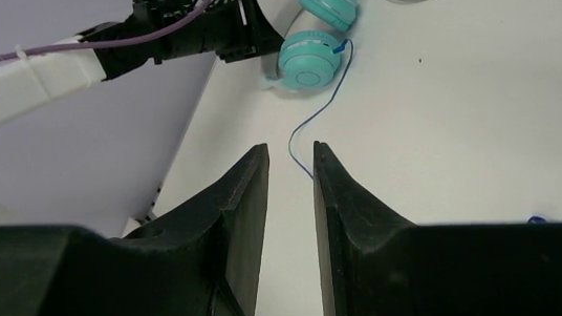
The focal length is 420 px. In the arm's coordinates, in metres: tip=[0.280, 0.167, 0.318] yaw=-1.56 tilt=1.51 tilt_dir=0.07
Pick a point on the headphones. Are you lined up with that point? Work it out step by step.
Headphones: pixel (306, 63)
Spot straight below the gripper: (546, 276)
Offset right in the image ≈ -0.194 m
Offset up in the image ≈ 0.288 m
Image right, in the arm's axes = (cos(yaw), sin(yaw)) = (cos(-1.56), sin(-1.56)) = (0.011, -1.000)
Image up, in the arm's axes = (-sin(yaw), cos(yaw)) = (1.000, 0.011)
Move = offset right × image right + offset up × image up = -0.194 × (0.011, -1.000) + 0.288 × (1.000, 0.011) = (0.286, 0.197) m
Target = tip + move = (0.280, 0.167) + (0.286, 0.197) = (0.566, 0.364) m
Length of the move = √(0.286² + 0.197²) = 0.347 m
Lined up (within 0.02 m)? 0.347 ≥ 0.02, so no
